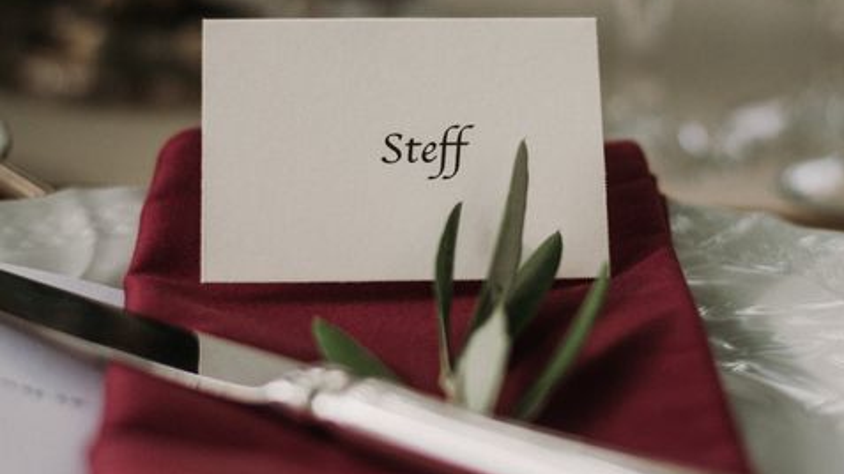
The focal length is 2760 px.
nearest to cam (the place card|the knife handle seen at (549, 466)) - The knife handle.
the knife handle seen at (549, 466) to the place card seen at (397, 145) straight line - 0.125 metres.
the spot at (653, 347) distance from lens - 0.545 metres.
